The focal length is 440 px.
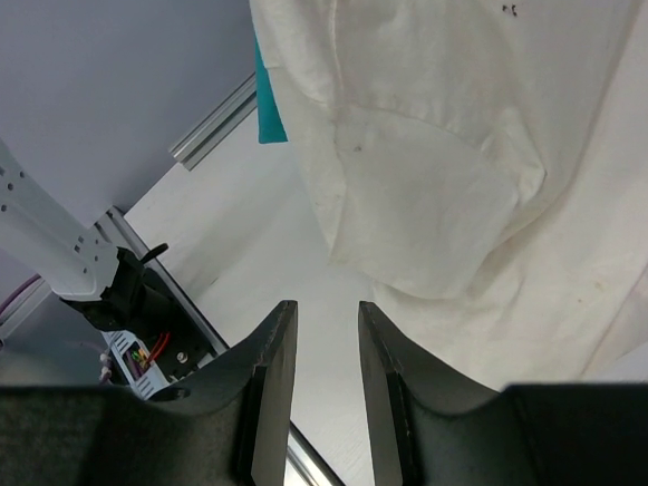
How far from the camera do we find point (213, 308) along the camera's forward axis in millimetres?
589

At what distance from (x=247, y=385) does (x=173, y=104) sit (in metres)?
0.797

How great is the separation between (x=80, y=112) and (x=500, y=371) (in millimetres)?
708

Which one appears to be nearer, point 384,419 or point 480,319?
point 384,419

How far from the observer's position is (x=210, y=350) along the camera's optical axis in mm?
548

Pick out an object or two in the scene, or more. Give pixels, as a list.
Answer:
- t-shirt (473, 147)

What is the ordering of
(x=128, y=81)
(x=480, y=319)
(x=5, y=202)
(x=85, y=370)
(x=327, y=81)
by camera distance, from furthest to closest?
(x=128, y=81), (x=85, y=370), (x=480, y=319), (x=5, y=202), (x=327, y=81)

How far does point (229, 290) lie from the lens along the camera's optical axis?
593 millimetres

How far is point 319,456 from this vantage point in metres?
0.431

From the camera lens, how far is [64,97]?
67.6 centimetres

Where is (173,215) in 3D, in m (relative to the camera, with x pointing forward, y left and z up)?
(0.731, 0.250, 0.045)

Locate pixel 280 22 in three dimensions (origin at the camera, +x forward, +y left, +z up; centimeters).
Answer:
(20.6, 2.0, 10.3)

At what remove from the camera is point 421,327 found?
0.455 meters

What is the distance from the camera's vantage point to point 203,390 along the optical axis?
75 mm

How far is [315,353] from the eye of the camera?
1.611 feet

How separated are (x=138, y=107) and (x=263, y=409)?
784 millimetres

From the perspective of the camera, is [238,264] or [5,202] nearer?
[5,202]

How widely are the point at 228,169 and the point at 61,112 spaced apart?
26.6 cm
